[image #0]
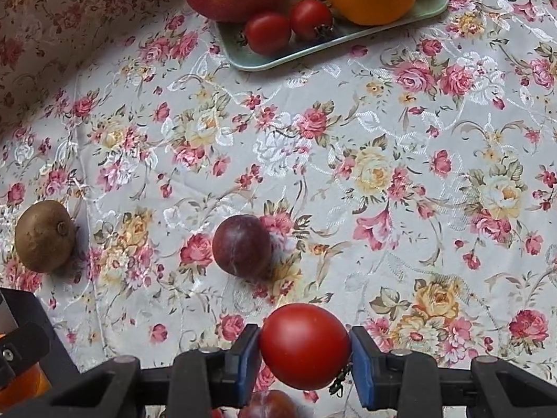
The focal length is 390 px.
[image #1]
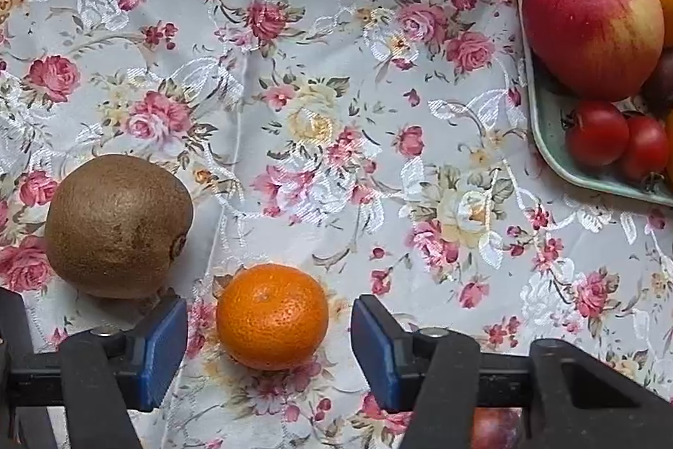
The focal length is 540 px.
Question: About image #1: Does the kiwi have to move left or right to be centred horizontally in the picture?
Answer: right

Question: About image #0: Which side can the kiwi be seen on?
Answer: left

